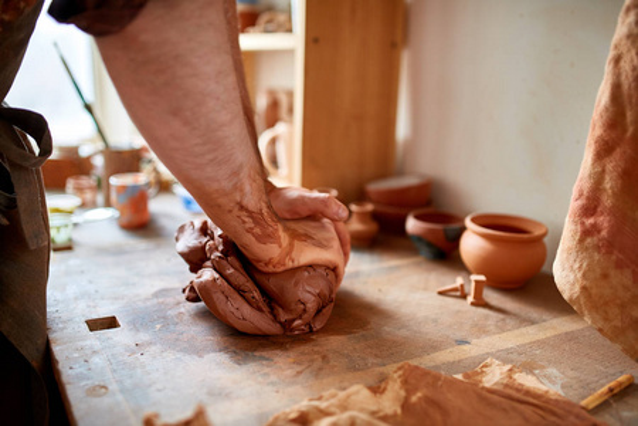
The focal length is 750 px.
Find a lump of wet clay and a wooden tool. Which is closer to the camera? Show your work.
Lump of wet clay: at (253, 286), depth ≈ 100.8 cm
Wooden tool: at (607, 392), depth ≈ 89.1 cm
Compare the depths: 89.1 < 100.8
Answer: wooden tool
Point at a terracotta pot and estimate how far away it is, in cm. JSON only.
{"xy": [504, 247], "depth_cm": 113.8}
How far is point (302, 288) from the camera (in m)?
1.00
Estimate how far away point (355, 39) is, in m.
1.46
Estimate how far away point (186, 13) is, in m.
0.83
